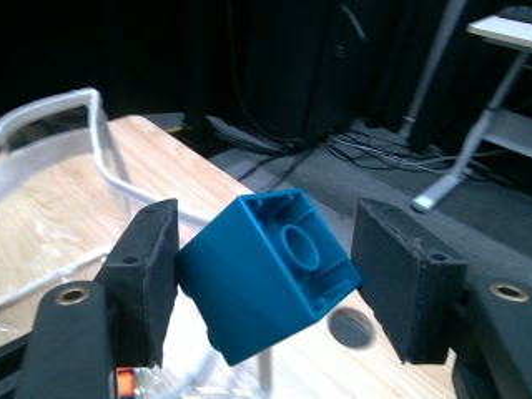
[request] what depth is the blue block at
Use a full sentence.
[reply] The blue block is at a depth of 7.0cm.
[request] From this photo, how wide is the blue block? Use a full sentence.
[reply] The span of the blue block from edge to edge is 3.5cm.
